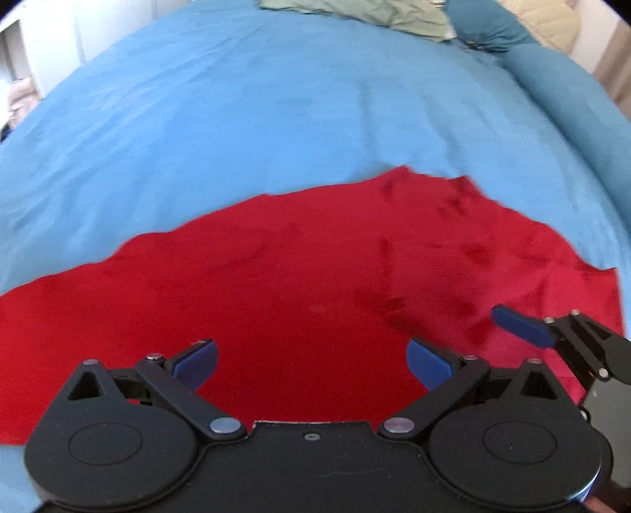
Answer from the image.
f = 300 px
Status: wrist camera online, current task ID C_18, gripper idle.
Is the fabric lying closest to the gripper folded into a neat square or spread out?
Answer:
It is spread out loosely, with some wrinkles.
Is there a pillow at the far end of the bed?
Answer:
Yes, there is a pillow at the far end of the bed.
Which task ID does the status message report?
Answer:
C_18
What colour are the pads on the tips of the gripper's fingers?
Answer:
Dark blue
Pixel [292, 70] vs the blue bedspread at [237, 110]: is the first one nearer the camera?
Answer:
no
